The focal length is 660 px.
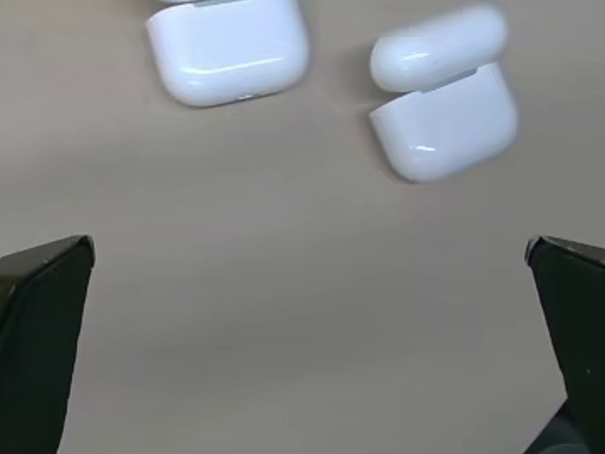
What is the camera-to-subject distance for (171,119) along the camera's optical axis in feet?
0.669

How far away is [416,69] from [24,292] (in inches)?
6.41

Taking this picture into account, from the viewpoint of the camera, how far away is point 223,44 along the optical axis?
0.644 feet

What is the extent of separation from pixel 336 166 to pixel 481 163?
5.5cm

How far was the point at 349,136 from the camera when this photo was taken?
221mm

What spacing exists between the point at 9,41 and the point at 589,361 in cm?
17.6

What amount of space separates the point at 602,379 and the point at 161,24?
15.1 cm

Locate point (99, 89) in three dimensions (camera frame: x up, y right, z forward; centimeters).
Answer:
(4.2, -6.2, 19.8)

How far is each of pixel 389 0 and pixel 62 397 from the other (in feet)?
0.633

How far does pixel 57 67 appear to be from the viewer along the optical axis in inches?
7.63

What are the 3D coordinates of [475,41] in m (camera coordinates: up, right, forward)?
(0.059, 0.054, 0.213)

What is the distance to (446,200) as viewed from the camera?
23.0cm

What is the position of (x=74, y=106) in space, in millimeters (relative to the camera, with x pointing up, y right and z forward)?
(36, -69, 194)

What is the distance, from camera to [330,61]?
0.735ft

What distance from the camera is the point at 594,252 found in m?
0.094

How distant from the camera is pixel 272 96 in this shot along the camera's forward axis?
0.216 meters

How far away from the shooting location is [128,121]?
7.84 inches

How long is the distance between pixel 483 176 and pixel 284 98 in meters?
0.076
